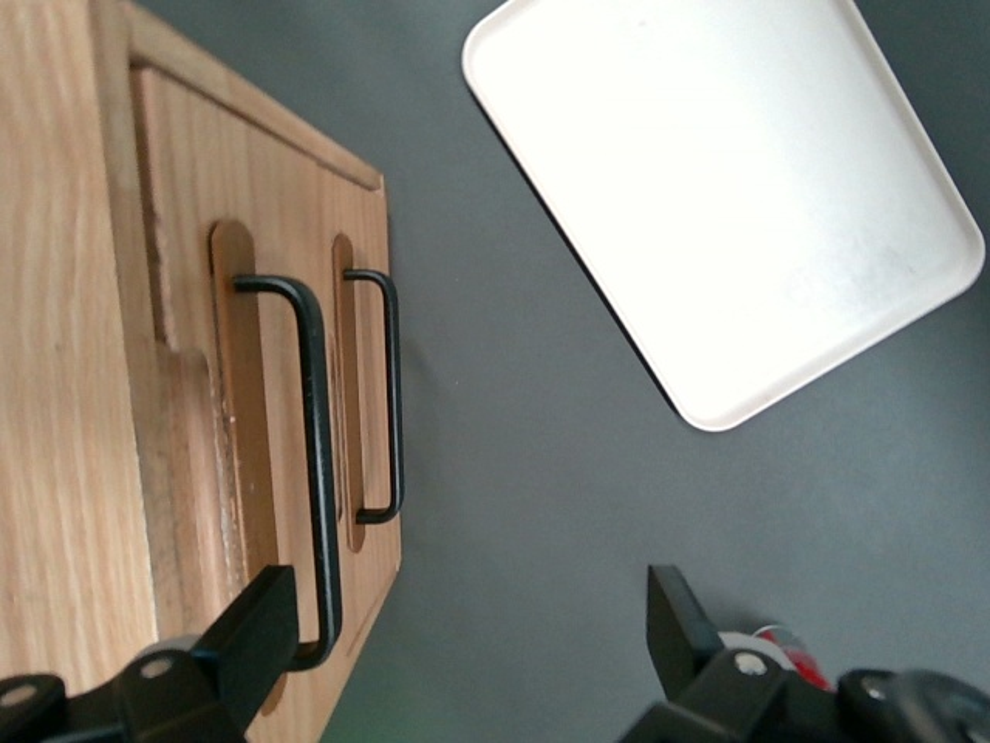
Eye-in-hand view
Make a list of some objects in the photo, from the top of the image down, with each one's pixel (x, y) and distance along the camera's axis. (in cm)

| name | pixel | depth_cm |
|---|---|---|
| white tray | [751, 188] | 47.7 |
| wooden cabinet | [153, 455] | 19.2 |

